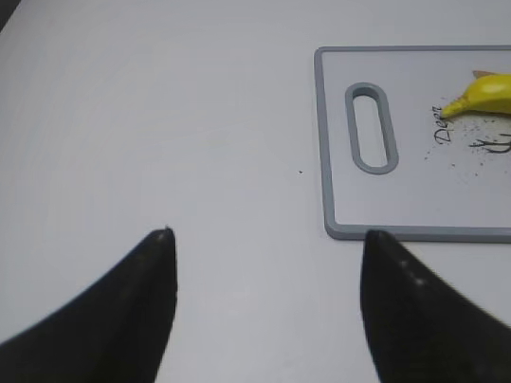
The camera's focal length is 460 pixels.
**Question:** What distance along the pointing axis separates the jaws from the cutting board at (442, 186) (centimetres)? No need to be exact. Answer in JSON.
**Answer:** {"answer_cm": 25}

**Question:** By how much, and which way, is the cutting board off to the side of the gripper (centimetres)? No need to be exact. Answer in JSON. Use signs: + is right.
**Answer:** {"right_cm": 15}

